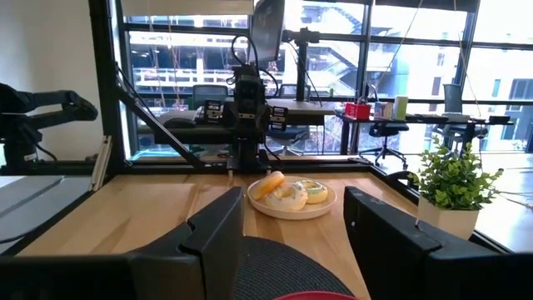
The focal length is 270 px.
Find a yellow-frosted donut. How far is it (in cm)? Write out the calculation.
Pixel: (287, 198)
Endpoints: (266, 196), (306, 196)
Span in the image = 306 - 266 = 40 px
Actual span ≈ 7.8 cm
Distance = focal length · actual span / span in the image = 270 · 7.8 / 40 = 52.6 cm
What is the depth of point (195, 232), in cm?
6.8
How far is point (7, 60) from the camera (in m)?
2.248
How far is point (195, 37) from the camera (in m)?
3.241
